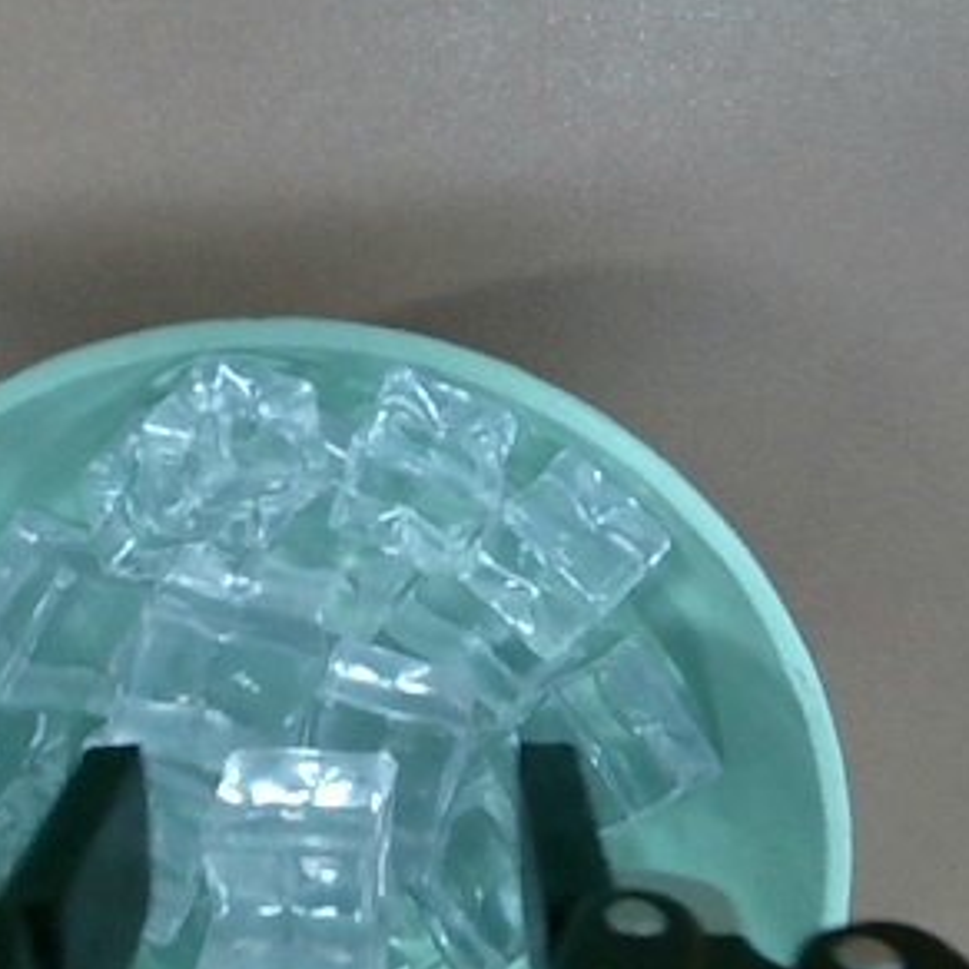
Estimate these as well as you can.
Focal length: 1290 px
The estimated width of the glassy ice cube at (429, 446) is 0.9 in.
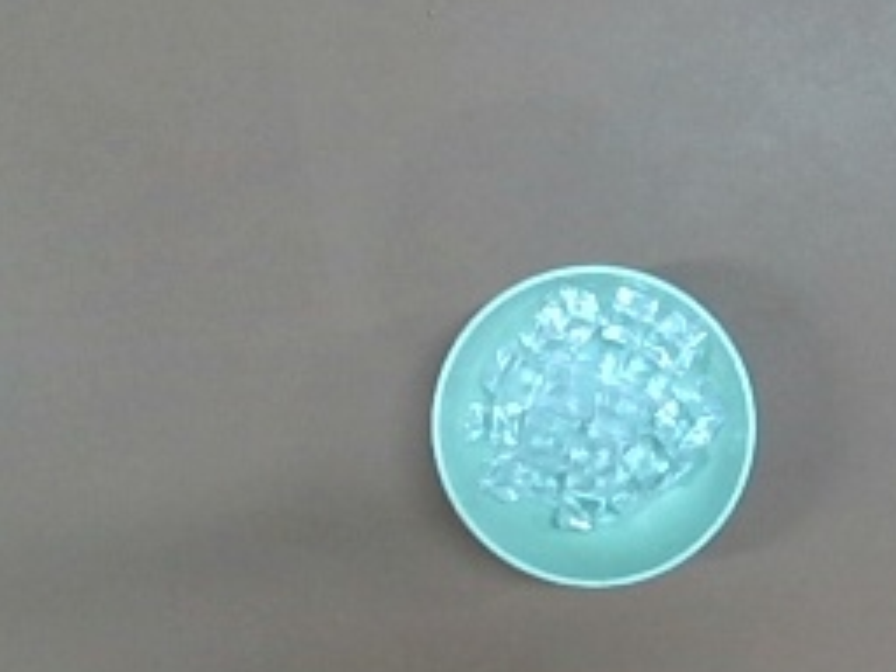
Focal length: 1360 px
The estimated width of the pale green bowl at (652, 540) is 5.4 in.
